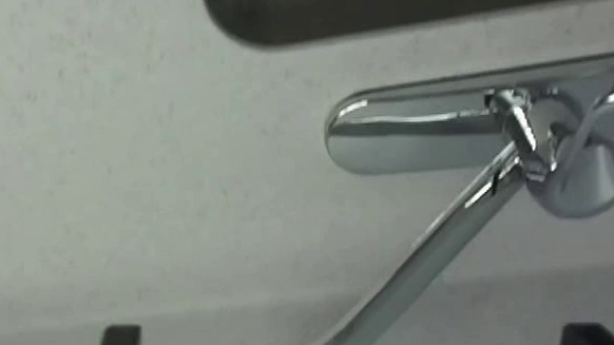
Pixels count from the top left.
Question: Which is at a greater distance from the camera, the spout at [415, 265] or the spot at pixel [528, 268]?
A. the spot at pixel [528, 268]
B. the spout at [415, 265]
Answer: A.

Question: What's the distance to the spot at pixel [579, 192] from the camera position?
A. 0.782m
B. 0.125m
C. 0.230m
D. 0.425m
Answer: D.

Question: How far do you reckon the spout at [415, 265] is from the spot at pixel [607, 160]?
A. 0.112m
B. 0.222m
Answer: A.

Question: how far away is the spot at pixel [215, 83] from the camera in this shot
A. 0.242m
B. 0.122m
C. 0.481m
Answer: C.

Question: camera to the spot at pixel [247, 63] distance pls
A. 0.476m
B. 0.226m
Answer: A.

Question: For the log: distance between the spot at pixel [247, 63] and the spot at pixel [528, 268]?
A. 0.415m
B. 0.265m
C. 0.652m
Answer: B.

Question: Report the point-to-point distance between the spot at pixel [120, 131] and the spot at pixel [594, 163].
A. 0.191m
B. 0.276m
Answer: B.

